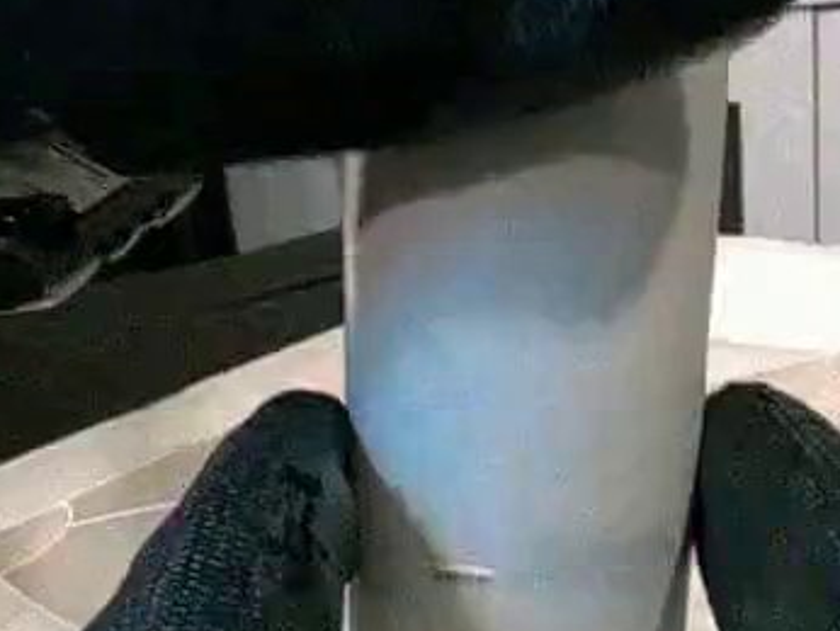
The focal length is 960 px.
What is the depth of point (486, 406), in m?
0.090
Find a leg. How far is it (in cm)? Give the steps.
Pixel: (520, 479)
Opposite edges: (361, 480), (690, 492)
Span in the image = sqrt((690 - 361)^2 + (492 - 480)^2) = 329 px
Actual span: about 3.4 cm
Distance from the camera = focal length * actual span / span in the image = 960 * 3.4 / 329 = 9.9 cm
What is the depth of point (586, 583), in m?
0.093
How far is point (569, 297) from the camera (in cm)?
8.8
